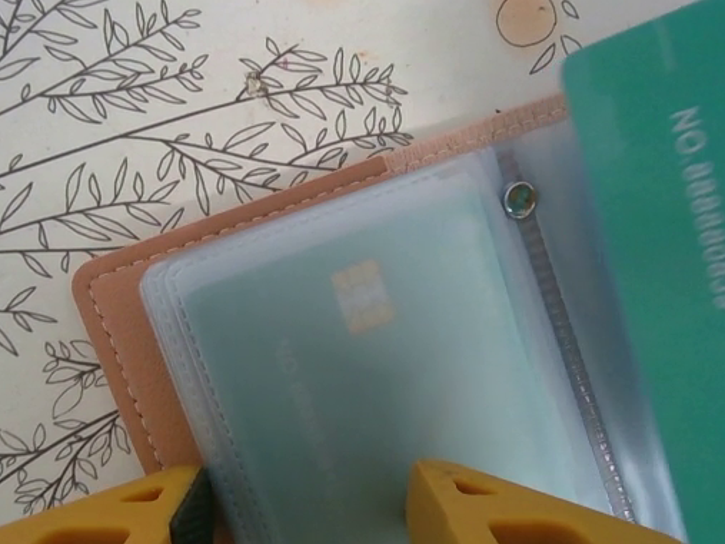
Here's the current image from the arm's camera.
[request] If arms enter from the left and right edges of the photo and the nearer arm always does the grasp, should the left arm take the teal credit card seen at [701, 309]?
[reply] no
[request] Gripper shoves the teal credit card seen at [701, 309] sideways, camera view: which way does it go, left or right?
[reply] right
